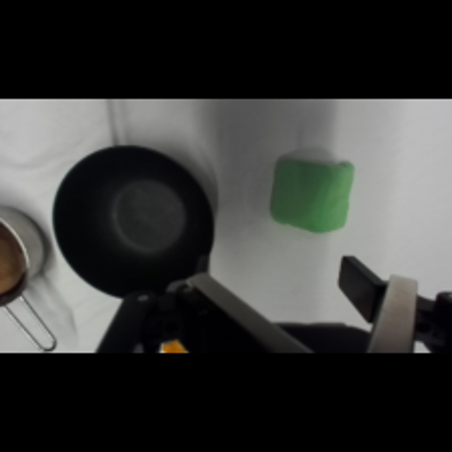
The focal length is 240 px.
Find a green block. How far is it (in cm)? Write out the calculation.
Pixel: (311, 194)
Edges: (273, 193), (348, 199)
Apparent size = sqrt((348 - 273)^2 + (199 - 193)^2) = 75 px
True size ≈ 8.8 cm
Depth = focal length * true size / apparent size = 240 * 8.8 / 75 = 28.2 cm
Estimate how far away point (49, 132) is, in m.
0.30
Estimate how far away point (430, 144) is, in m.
0.30
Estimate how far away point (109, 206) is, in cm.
31.3
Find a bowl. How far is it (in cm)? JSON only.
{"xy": [134, 220], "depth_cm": 32.1}
